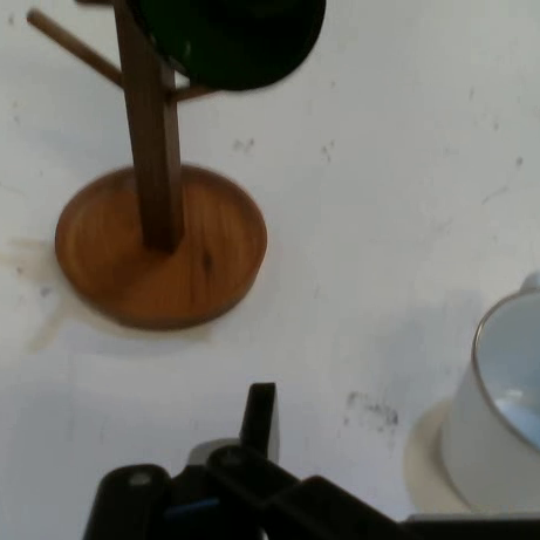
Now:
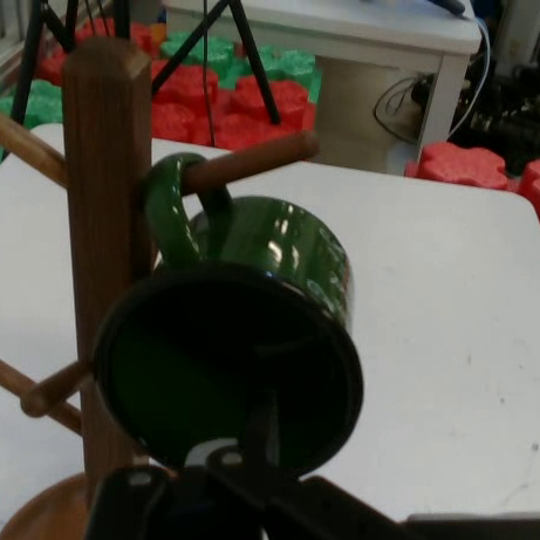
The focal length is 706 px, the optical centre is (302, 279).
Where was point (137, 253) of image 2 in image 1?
out of view
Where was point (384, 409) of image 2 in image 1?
[389, 133]
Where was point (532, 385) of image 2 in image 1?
[526, 115]
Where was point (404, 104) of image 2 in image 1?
out of view
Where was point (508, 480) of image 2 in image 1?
[492, 185]
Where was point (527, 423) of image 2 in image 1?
[517, 144]
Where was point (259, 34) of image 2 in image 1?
out of view
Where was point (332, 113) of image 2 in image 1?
out of view
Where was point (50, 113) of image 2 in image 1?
out of view
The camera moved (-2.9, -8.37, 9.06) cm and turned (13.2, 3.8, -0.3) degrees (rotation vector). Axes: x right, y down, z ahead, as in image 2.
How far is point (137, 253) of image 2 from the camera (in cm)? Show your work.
Match in image 1: out of view, so can't triangulate
Depth ≈ 25.0 cm
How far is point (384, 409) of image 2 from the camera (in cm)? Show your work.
Match in image 1: (389, 133)
Lens distortion: small
Corrected for the turn = (389, 133) rotated by (-13.2, -3.8, 0.3) degrees = (341, 298)
Shift in y = 298 - 409 = -111 px
Pixels from centre = 298 - 279 = 19 px
Depth = (focal length × move down - pixels from centre × move ahead) / shift = (706 × (-8.37) - 19 × 9.06) / (-111) = (-5909.22 - 172.14) / (-111) = -6081.36 / (-111) = 54.8 cm
